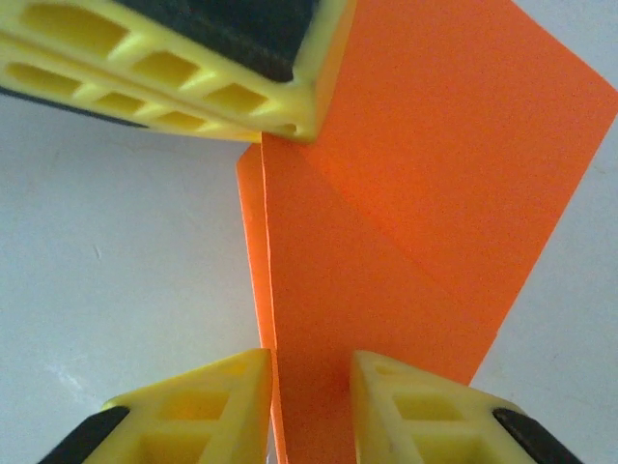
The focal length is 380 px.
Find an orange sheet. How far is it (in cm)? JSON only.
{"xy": [398, 231], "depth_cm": 11.7}
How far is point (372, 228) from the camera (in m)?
0.115
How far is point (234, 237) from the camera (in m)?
0.122
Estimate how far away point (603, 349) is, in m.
0.114
